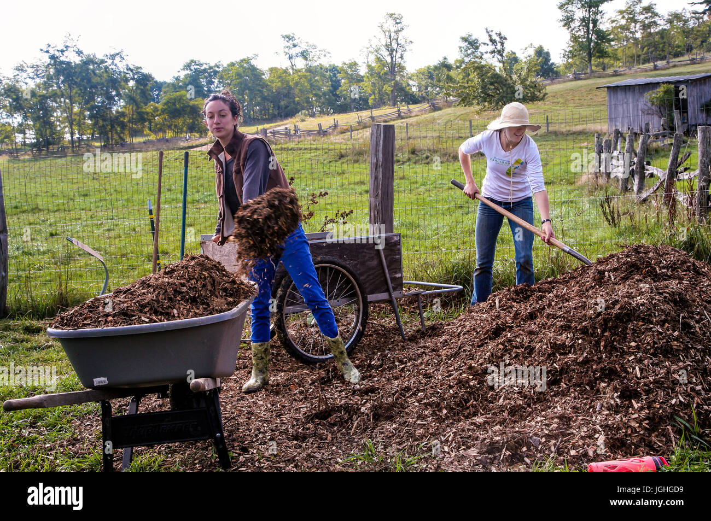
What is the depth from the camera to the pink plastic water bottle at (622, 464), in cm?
242.8
